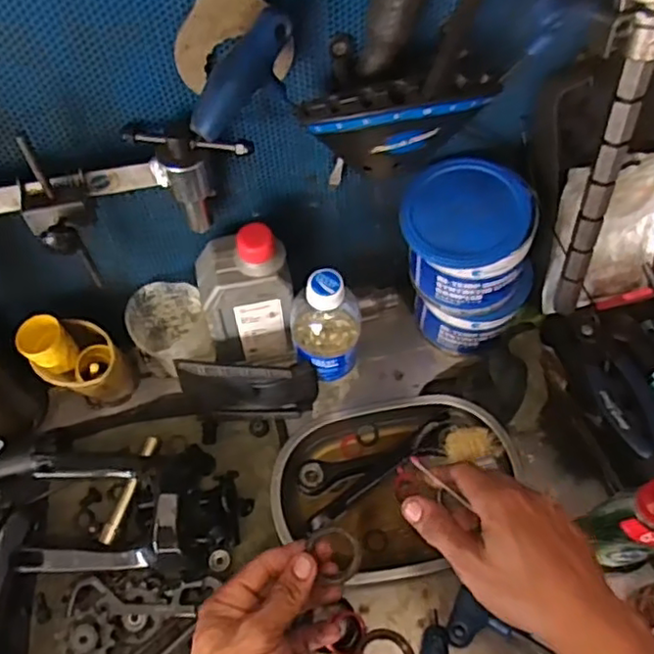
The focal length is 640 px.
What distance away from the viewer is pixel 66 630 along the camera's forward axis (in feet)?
1.706

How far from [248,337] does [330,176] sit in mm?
173

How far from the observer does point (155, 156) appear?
463 millimetres

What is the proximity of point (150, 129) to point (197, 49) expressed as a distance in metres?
0.075

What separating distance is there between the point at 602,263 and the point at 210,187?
373mm

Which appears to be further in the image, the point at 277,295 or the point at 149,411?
the point at 149,411

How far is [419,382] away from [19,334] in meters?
0.376

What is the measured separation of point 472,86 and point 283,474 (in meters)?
0.361

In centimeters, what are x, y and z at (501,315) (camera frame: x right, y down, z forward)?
(16.2, -1.0, 59.7)

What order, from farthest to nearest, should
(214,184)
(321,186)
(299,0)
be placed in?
(321,186) > (214,184) > (299,0)

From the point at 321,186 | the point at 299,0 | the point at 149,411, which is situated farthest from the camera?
the point at 149,411

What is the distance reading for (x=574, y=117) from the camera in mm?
507

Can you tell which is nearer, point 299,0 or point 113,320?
point 299,0

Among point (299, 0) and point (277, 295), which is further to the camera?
point (277, 295)

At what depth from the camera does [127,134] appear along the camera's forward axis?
457mm

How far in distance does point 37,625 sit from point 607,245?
1.992 ft

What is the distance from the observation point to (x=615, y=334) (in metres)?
0.611

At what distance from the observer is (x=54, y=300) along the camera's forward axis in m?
0.571

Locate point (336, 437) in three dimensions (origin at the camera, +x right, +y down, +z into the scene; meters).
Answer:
(0.009, 0.107, 0.623)

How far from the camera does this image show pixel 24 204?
0.446 meters

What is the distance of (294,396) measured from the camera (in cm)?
59.5

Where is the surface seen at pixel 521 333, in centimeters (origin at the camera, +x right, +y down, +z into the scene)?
(18.7, 0.6, 61.9)

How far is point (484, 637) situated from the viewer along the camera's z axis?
0.537 meters
